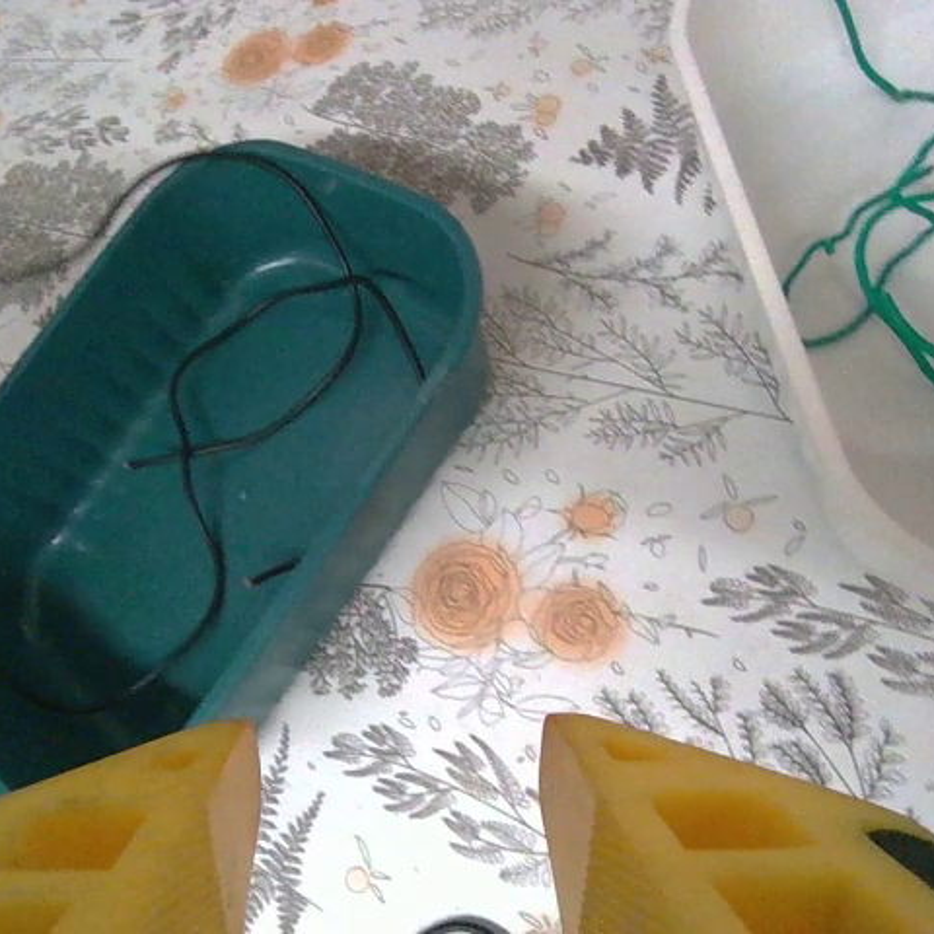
- If you were moving the dark teal plastic tub near (59, 559) instead, would you move it right or left, as the camera sees it, to put it dead centre?
= right
- Which half of the photo could you skip when looking for the part of the white oblong plastic tray near (806, 141), left or right?
= left
- Suppose the white oblong plastic tray near (806, 141) gets bumped rightward in the photo. Does that move it toward the centre?
= no
